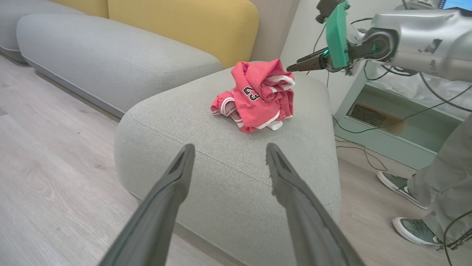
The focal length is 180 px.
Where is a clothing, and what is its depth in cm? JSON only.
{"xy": [261, 94], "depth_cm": 38.9}
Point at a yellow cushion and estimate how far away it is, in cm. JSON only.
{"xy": [214, 25], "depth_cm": 108.3}
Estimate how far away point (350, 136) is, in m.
1.341
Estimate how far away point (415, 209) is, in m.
0.869
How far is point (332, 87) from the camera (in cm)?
137.4
